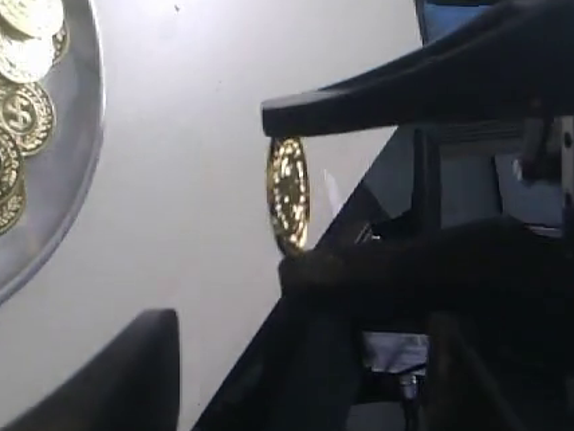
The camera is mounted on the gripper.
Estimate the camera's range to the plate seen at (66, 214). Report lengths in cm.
27.4
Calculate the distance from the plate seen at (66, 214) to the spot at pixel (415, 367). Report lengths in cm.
29.9
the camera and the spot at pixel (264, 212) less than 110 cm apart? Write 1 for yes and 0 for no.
1
